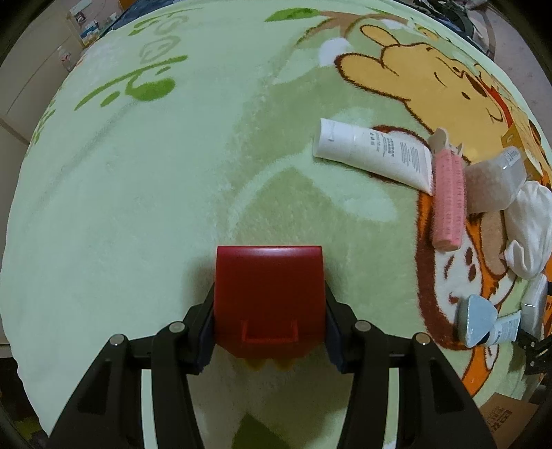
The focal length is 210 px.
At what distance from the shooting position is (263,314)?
85 mm

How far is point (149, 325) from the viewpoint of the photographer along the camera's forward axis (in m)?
0.112

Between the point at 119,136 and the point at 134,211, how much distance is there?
0.087m

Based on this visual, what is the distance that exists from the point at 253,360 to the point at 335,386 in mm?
56

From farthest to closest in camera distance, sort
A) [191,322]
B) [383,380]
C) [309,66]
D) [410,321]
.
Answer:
1. [309,66]
2. [410,321]
3. [191,322]
4. [383,380]

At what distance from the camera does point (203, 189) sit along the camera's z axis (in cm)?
13.2

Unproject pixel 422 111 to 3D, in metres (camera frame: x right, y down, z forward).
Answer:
(0.151, -0.119, 0.145)

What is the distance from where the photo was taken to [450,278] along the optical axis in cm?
11.4

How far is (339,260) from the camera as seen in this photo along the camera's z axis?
0.394 ft

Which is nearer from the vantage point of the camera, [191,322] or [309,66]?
[191,322]

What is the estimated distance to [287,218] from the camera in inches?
4.98

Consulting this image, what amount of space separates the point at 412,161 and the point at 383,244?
68mm

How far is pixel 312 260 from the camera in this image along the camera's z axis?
90mm

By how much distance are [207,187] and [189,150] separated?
0.118 ft

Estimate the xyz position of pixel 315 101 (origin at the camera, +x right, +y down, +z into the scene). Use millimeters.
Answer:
(37, -106, 148)

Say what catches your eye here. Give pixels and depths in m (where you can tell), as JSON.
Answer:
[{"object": "red block", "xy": [269, 290], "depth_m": 0.087}, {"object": "translucent bottle", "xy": [493, 180]}, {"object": "pink hair roller", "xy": [449, 204], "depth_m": 0.107}, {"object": "larger white tube", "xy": [376, 155], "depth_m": 0.123}, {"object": "cartoon blanket", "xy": [138, 207], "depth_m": 0.130}]

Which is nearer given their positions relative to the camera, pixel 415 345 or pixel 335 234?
pixel 415 345

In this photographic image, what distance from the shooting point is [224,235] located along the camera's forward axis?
12.5 centimetres
